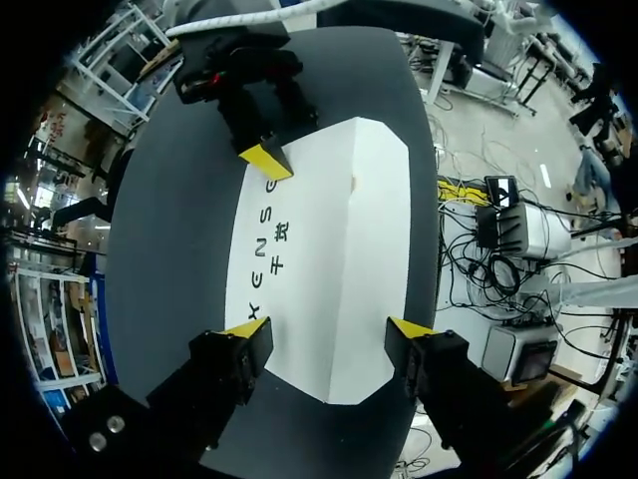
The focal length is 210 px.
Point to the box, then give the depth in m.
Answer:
[329, 249], 0.124 m

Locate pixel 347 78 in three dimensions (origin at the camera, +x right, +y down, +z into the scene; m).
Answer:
(0.032, -0.280, 0.265)

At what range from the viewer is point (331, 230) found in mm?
126

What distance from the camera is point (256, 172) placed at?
19.7 centimetres

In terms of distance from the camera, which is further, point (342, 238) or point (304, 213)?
point (304, 213)

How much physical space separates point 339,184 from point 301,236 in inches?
1.68

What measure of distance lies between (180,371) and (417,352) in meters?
0.090

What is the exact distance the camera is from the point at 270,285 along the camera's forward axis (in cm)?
14.8

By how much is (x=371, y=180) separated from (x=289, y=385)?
0.240m

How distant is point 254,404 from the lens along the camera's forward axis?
21.5 cm

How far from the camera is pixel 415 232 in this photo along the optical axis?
0.217 metres

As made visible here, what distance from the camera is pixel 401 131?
0.237 meters

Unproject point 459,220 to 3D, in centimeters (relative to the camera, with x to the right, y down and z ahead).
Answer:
(61.3, -12.6, 84.4)

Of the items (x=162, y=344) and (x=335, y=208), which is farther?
(x=162, y=344)

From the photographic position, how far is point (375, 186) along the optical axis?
12.8cm

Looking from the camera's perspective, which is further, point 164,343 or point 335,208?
point 164,343

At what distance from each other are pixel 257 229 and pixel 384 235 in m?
0.109

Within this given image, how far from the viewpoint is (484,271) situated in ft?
2.505
